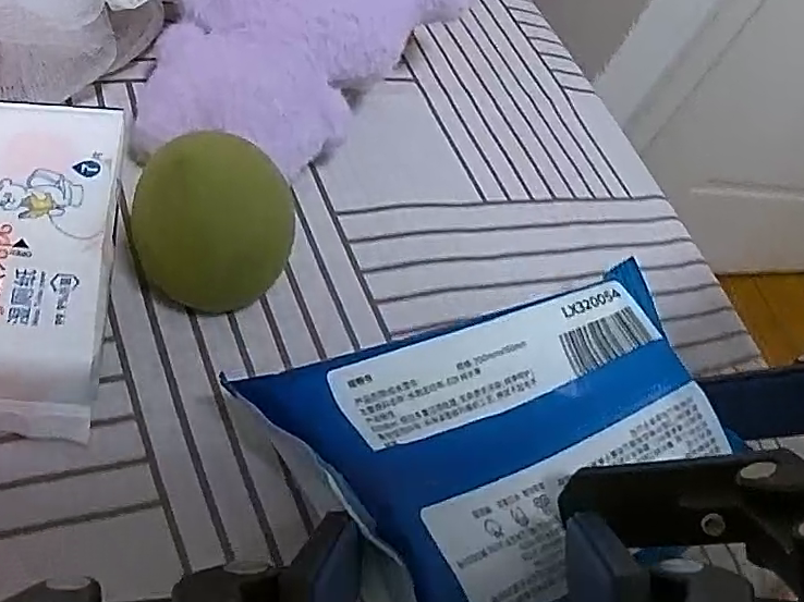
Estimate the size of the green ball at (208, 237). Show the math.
True size ≈ 4.3 cm
Endpoints: (189, 310), (235, 135)
Size in the image = sqrt((235 - 189)^2 + (310 - 135)^2) = 181 px
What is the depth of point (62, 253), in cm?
16.5
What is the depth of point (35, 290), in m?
0.157
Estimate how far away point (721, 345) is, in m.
0.282
